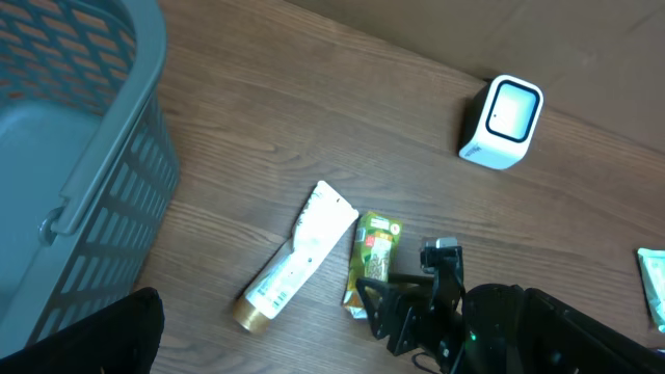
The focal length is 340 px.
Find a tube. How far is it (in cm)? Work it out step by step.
Location: (328, 214)
Edge pixels: (240, 323), (340, 196)
Span in the image = √((340 - 240)² + (323 - 196)²) = 162 px
Real span ≈ 20.6 cm
Distance = focal length × real span / span in the image = 340 × 20.6 / 162 = 43.2 cm
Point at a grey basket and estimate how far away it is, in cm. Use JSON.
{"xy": [88, 161], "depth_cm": 19.5}
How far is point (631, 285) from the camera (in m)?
0.561
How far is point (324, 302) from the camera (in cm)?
46.3
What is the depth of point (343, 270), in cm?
47.8
